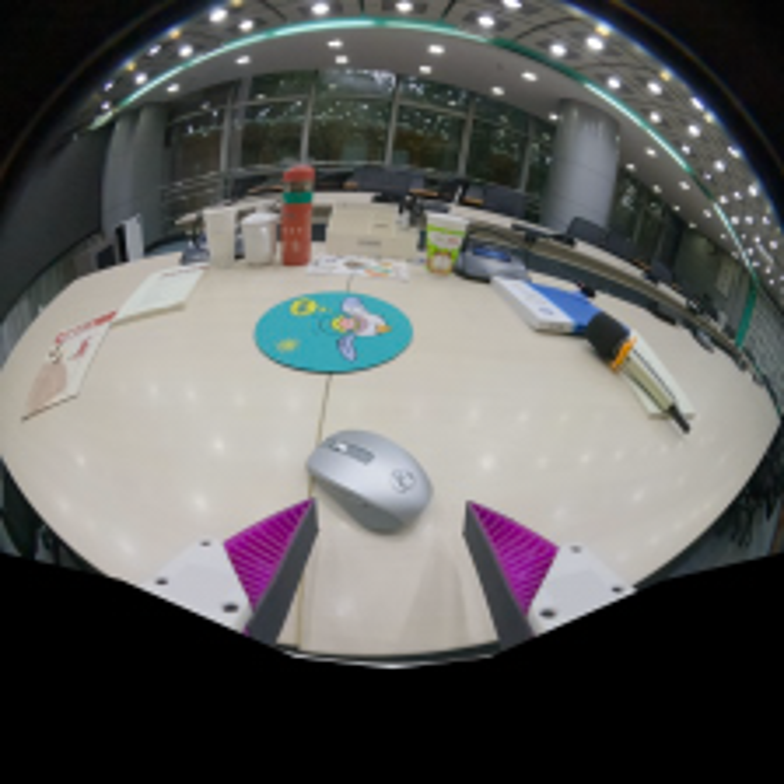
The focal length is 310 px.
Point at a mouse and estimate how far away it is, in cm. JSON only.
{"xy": [372, 477], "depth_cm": 20.5}
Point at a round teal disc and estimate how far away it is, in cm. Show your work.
Pixel: (327, 330)
Endpoints: (257, 332), (411, 332)
Apparent span = 411 − 257 = 154 px
Actual span ≈ 21.3 cm
Distance from the camera = focal length × actual span ÷ apparent span = 310 × 21.3 ÷ 154 = 42.9 cm
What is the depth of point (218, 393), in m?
0.291
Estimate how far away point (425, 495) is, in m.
0.209
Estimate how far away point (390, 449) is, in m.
0.226
